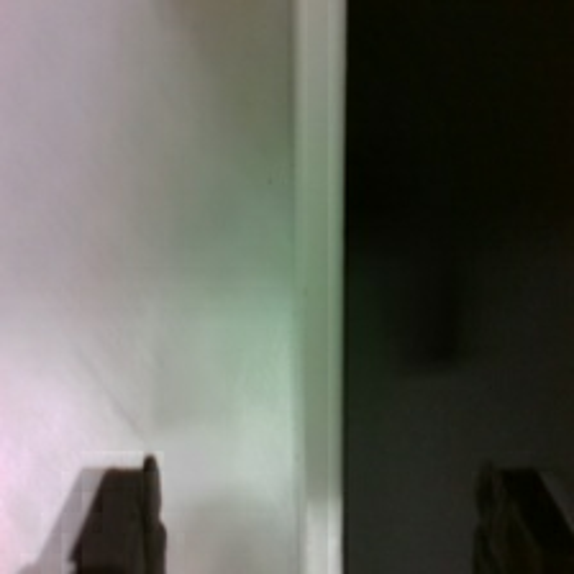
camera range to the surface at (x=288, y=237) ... 9.5cm
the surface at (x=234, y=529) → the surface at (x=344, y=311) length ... 4.5cm
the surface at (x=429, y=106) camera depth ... 9.4cm
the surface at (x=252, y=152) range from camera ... 9.4cm
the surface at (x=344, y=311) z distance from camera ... 9.9cm
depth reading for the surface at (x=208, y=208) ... 9.6cm
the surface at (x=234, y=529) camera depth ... 11.0cm
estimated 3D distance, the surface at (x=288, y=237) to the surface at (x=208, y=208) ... 1.9cm
